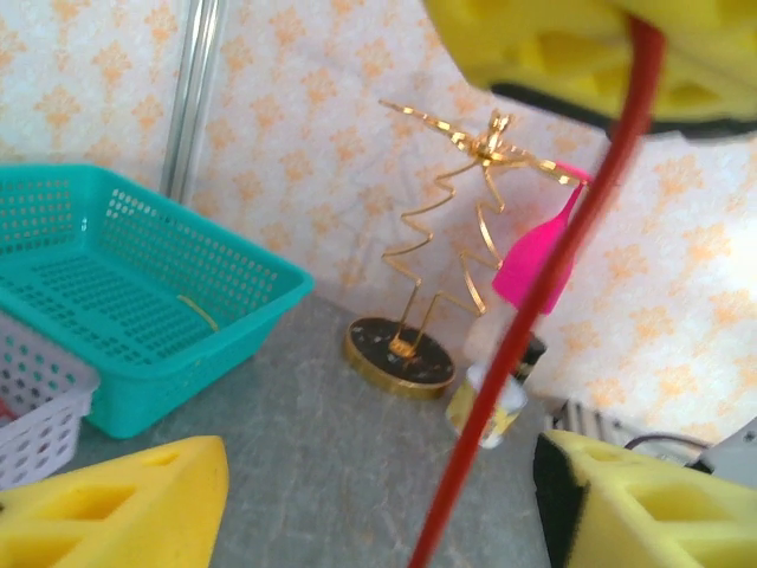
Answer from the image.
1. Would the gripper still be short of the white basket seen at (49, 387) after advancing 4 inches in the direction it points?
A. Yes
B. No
A.
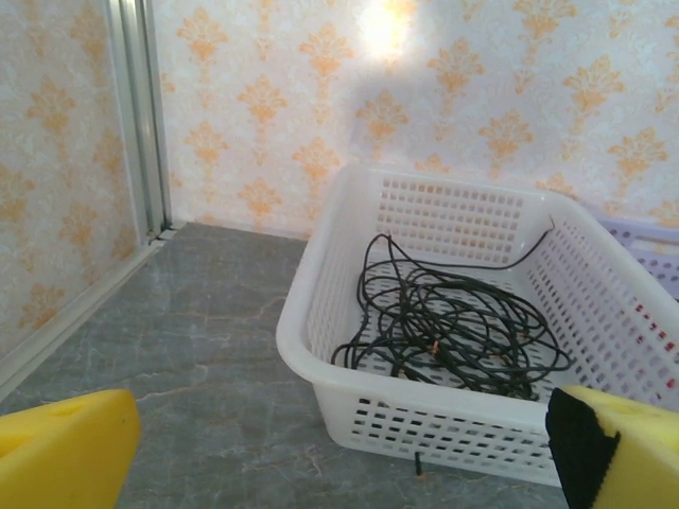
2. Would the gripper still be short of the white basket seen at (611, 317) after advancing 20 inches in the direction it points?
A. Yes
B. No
B.
